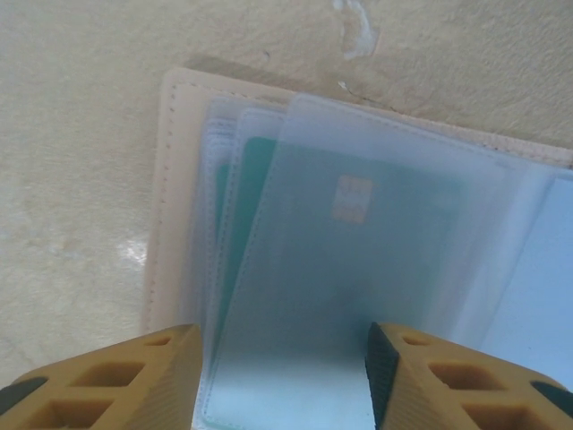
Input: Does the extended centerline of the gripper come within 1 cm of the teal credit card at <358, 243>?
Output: no
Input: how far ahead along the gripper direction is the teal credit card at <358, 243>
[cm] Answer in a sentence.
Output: In the gripper's forward direction, the gap from the tips to the teal credit card at <358, 243> measures 0.8 cm.
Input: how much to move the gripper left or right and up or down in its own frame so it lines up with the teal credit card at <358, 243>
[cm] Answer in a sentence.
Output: The gripper should go 1.8 cm to the right and 2.5 cm up.
